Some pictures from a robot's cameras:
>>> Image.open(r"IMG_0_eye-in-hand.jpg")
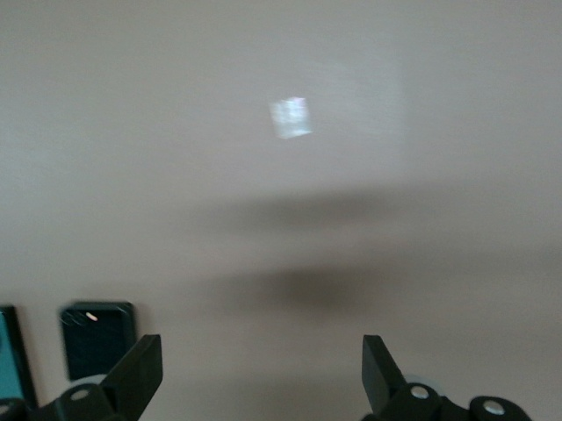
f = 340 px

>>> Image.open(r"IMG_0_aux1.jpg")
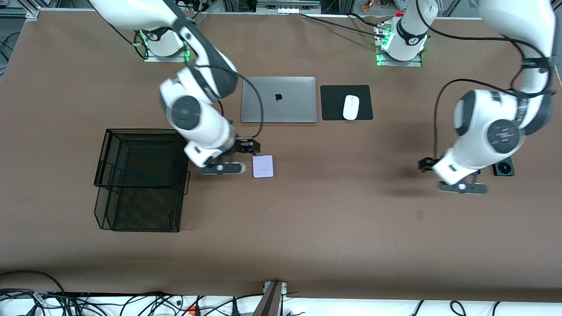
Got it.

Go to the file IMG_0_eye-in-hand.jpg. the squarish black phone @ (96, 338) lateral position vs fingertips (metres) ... left: 0.176
